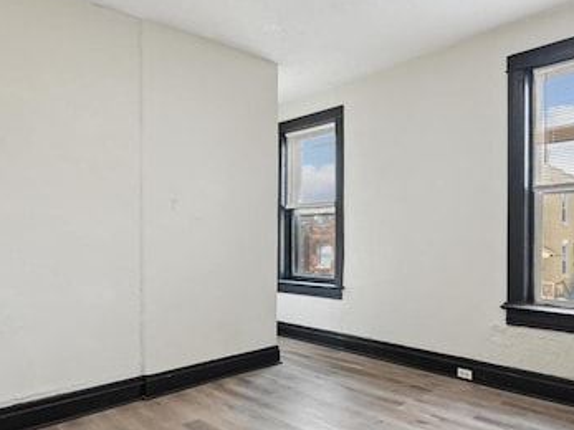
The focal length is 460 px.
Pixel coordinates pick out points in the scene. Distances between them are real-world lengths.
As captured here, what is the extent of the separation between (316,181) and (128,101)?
237 centimetres

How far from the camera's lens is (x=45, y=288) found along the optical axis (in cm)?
276

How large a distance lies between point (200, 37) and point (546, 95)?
2598 mm

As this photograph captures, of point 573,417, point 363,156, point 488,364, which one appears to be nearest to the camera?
point 573,417

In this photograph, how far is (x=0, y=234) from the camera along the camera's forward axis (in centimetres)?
260

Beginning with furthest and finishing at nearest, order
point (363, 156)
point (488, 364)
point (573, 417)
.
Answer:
point (363, 156) → point (488, 364) → point (573, 417)

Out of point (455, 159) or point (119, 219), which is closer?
point (119, 219)

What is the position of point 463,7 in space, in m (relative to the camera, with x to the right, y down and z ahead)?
(1.19, -1.39, 3.13)

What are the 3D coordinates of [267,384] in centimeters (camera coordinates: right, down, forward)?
(-15, 129, 346)

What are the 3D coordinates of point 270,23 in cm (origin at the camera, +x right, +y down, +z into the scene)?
(-12, -137, 336)

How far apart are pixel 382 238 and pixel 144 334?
2240mm

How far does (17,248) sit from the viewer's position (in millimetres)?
2658

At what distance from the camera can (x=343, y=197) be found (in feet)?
15.1

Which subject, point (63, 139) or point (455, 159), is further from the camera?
point (455, 159)

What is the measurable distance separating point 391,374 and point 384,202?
151cm

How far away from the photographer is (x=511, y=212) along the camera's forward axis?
11.1 feet

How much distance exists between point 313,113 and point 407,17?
1802 millimetres

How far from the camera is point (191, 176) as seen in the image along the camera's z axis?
11.6ft

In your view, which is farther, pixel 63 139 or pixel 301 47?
pixel 301 47

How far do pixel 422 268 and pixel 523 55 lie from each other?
1794 millimetres

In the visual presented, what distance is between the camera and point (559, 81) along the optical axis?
3.27 m

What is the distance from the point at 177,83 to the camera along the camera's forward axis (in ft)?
11.4

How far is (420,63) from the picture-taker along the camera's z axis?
399 cm
